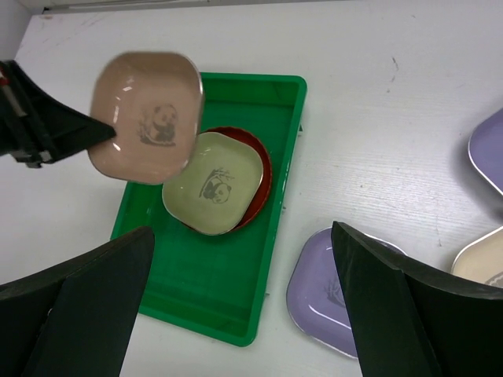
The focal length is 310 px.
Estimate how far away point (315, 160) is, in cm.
46.7
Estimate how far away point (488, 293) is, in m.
0.065
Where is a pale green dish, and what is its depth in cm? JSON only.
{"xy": [210, 196], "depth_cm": 48.1}
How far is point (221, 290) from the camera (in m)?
0.452
